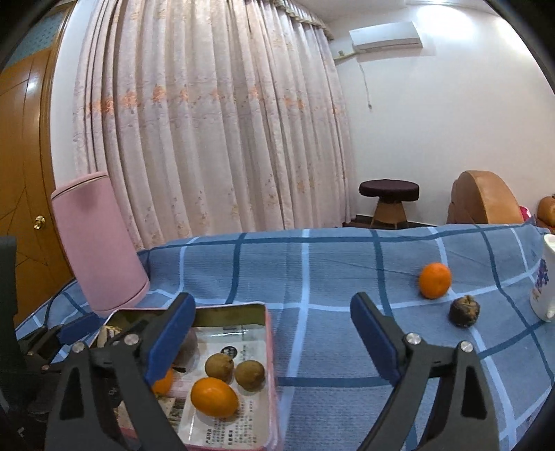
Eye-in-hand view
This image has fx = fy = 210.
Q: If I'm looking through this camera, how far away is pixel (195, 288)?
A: About 32.1 centimetres.
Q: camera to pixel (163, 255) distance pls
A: About 36.6 centimetres.
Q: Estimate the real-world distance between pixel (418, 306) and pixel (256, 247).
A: About 24.6 centimetres.
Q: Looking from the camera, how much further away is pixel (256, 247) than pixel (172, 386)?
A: About 16.7 centimetres.
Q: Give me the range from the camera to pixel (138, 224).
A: About 86.2 centimetres.
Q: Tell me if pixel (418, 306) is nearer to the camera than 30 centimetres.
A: Yes.
